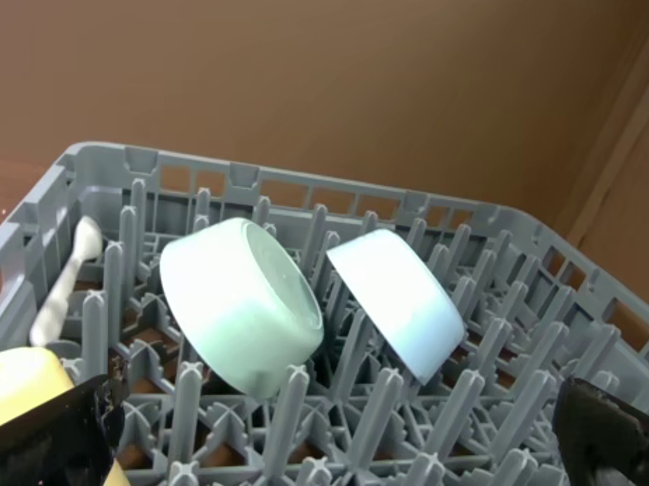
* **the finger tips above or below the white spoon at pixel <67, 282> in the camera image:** below
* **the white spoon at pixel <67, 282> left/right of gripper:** left
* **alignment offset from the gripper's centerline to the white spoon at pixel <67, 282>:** 8.1 in left and 4.1 in down
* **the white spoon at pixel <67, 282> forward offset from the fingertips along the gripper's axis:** 8.7 in
